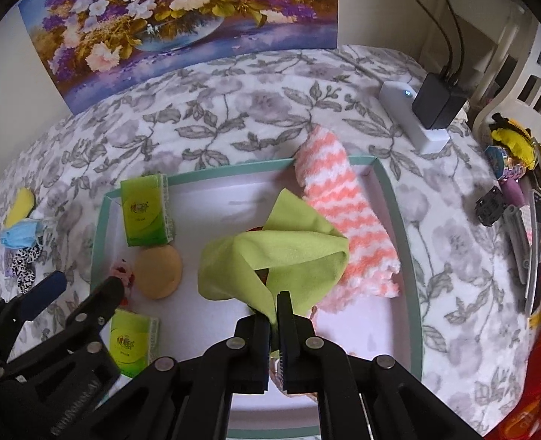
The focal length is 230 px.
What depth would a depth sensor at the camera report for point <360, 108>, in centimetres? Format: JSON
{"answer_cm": 26.7}
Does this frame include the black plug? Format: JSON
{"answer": true}
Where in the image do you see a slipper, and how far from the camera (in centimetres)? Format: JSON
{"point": null, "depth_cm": null}
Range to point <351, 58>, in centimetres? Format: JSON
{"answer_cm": 32.5}
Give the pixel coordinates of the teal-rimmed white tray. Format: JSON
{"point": [400, 213]}
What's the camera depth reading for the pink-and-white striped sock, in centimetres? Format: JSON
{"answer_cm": 17.5}
